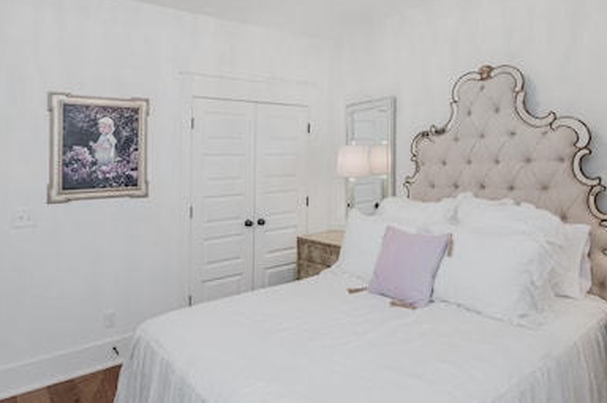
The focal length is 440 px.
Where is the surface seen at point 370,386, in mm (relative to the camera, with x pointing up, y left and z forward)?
(-564, -211, 1415)

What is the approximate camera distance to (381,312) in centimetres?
207

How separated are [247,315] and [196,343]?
1.02 feet

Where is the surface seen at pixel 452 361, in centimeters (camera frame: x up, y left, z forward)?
(-54, -52, 156)

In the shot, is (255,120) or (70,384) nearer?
(70,384)

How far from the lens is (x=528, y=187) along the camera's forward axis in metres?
2.48

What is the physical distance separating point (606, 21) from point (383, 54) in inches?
64.8

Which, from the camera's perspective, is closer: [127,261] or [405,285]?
[405,285]

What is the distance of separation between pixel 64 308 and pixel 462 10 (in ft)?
10.9

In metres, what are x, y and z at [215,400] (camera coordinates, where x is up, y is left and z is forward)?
(-0.61, 0.27, 1.45)

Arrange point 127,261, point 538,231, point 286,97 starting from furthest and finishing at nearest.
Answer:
1. point 286,97
2. point 127,261
3. point 538,231

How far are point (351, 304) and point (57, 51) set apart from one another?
96.8 inches

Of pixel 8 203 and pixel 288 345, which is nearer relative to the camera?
pixel 288 345

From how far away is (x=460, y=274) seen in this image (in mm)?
2076

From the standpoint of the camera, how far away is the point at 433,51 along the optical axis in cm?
312

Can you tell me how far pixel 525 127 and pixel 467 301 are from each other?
113cm

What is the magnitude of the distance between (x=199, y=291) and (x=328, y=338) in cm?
207

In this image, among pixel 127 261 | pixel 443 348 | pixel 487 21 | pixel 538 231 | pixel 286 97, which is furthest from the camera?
pixel 286 97

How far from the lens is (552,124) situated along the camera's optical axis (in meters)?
2.39

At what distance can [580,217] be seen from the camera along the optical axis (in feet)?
7.49

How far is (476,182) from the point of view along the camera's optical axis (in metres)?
2.74

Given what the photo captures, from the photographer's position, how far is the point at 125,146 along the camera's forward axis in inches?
125

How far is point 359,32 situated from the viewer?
3767 millimetres
